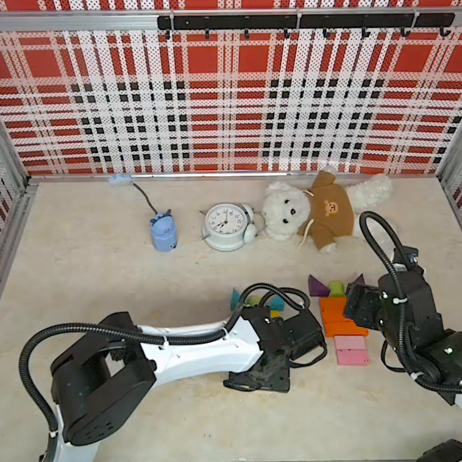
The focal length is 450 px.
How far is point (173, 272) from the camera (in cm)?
104.7
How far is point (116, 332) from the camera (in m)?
0.492
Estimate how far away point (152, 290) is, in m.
1.012
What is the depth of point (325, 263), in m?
1.054
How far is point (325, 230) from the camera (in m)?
1.062
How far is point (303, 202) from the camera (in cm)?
106.5
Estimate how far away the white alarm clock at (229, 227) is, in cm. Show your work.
Actual size ≈ 13.0 cm
Edges: (202, 227), (256, 227)
Size in the image = 256 - 202 = 54 px
Distance from the camera = focal length × actual size / size in the image = 450 × 13.0 / 54 = 108.3 cm
